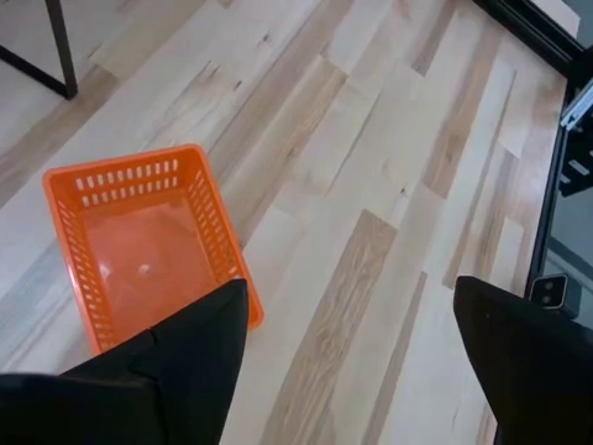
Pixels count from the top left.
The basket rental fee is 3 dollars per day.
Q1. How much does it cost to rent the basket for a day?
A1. 3 dollars

Q2. What is the distance between the camera and point (571, 294), in millimeters?
A2. 438 millimeters

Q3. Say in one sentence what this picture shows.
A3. An empty orange plastic basket sits on a light wood-plank surface, with your dark gripper fingers reaching in from the bottom of the view.

Q4. In this picture, how far from the camera is the lone orange basket at (145, 242), in millimeters?
A4. 353 millimeters

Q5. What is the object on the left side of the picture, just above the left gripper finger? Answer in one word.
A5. Basket

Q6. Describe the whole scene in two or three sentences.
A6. You are looking down at a wood-plank surface in mixed light and brown tones, with an empty orange plastic basket on the left. Your two dark gripper fingers come in from the bottom edge. A black metal frame runs along the right side, and a thin black bent bar is visible in the top left corner.

